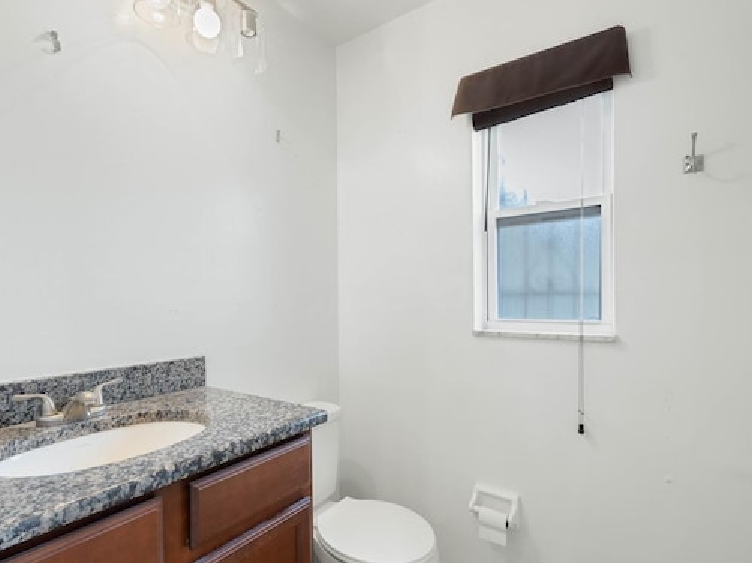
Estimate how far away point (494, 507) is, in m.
1.660
